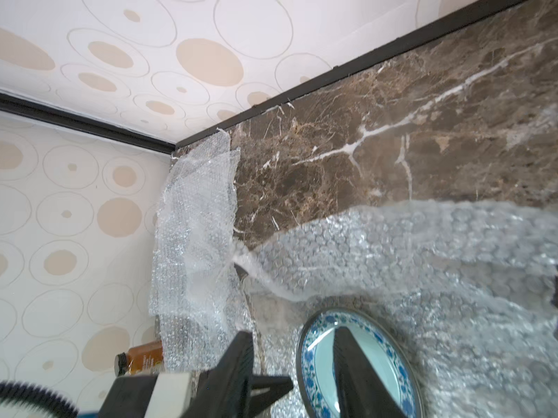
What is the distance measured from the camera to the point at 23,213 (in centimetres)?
56.7

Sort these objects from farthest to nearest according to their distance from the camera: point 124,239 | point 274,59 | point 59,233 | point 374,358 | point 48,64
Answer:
point 124,239 → point 59,233 → point 48,64 → point 274,59 → point 374,358

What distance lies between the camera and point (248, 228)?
1.424ft

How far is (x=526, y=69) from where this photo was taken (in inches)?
7.36

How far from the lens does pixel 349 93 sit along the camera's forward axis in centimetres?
30.7

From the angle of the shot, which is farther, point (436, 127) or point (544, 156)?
point (436, 127)

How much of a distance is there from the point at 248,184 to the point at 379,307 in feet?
0.961

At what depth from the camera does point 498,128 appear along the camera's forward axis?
196mm

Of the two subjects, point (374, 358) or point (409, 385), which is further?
point (374, 358)

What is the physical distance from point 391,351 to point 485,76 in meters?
0.265

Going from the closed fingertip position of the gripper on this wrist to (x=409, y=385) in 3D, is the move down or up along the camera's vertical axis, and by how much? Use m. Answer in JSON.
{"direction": "down", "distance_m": 0.109}

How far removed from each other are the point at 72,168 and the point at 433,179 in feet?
2.604

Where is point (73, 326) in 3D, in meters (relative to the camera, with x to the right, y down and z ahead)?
(-0.516, 0.278, 0.622)

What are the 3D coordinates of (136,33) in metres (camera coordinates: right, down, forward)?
(-0.201, -0.233, 0.344)

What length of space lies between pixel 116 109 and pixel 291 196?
500mm

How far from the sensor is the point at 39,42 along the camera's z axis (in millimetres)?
378

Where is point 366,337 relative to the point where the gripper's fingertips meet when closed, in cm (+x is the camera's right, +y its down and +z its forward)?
(9.4, 8.7, 16.8)

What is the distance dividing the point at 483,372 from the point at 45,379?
86.1 centimetres

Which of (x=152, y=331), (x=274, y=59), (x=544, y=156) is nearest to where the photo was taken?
(x=544, y=156)

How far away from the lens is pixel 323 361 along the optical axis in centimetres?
30.0

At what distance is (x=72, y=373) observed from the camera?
0.620 meters

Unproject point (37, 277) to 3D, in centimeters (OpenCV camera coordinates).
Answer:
(-56.2, 14.9, 58.1)

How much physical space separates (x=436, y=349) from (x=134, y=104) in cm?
67.1

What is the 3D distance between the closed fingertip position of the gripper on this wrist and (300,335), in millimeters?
245

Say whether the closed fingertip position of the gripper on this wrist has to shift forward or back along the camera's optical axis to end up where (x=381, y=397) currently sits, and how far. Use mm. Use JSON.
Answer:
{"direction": "back", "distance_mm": 35}

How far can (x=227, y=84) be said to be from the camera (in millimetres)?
439
